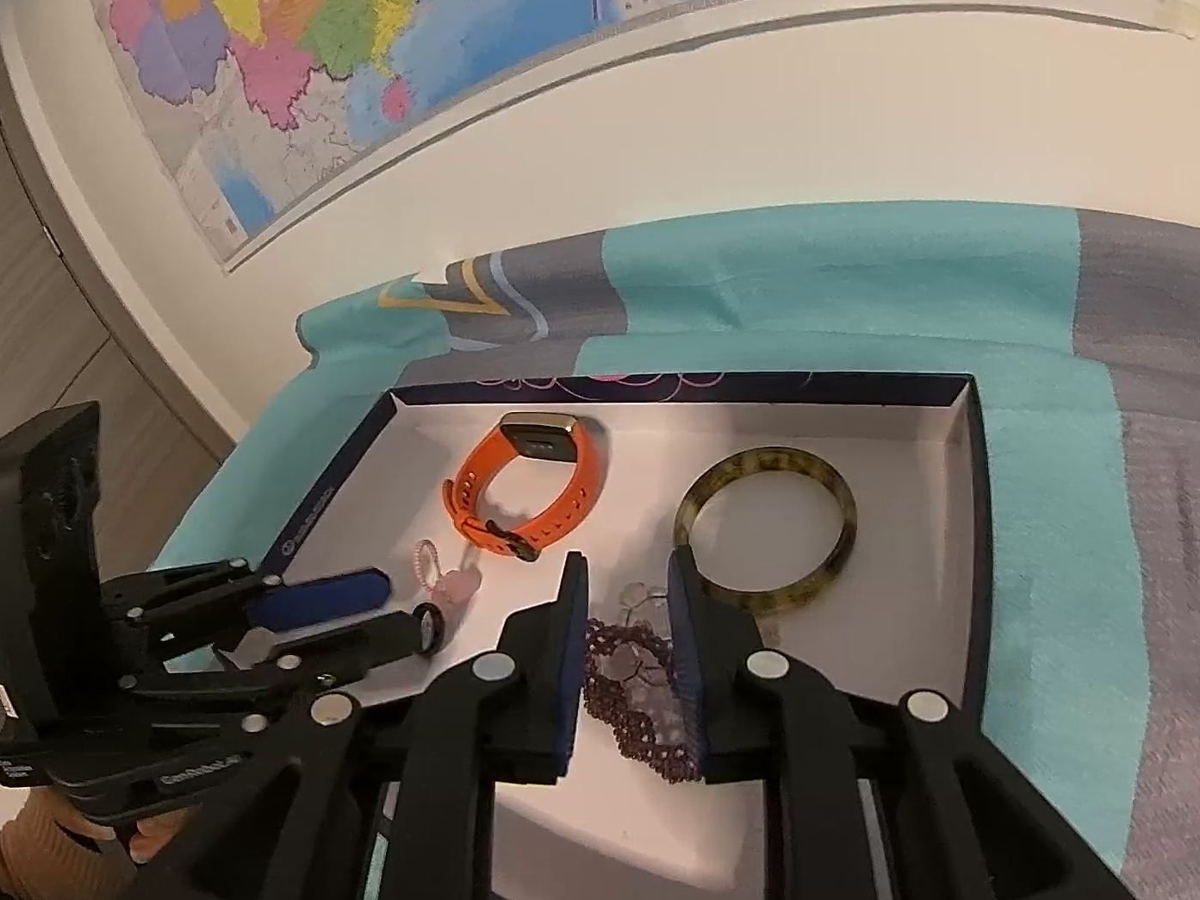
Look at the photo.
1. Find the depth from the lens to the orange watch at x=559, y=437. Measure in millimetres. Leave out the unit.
220
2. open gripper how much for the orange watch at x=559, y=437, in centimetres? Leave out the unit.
6.5
